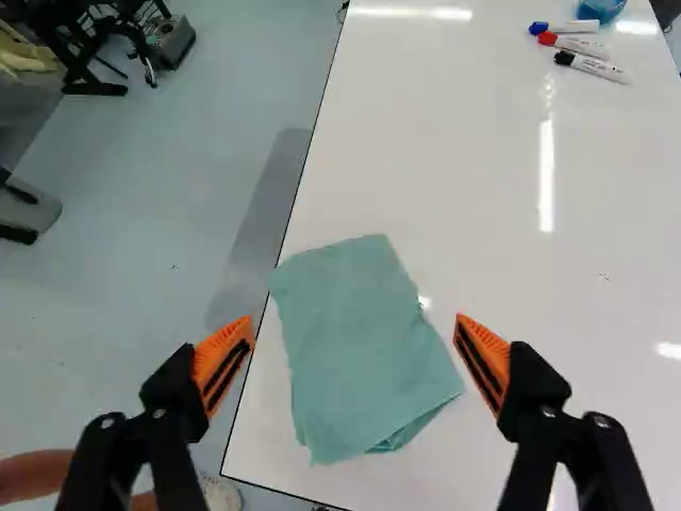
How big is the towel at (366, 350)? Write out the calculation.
Actual size ~ 23.7 cm
Edge pixels: (344, 239), (387, 451)
Size in the image = sqrt((387 - 344)**2 + (451 - 239)**2) = 216 px
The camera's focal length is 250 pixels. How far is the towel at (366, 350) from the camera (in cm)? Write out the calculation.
Depth = focal length * actual size / size in the image = 250 * 23.7 / 216 = 27.4 cm
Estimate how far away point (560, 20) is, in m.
0.44
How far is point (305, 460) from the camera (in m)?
0.27
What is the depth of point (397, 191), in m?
0.36
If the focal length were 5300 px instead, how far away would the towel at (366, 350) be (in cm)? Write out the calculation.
Depth = focal length * actual size / size in the image = 5300 * 23.7 / 216 = 581.5 cm
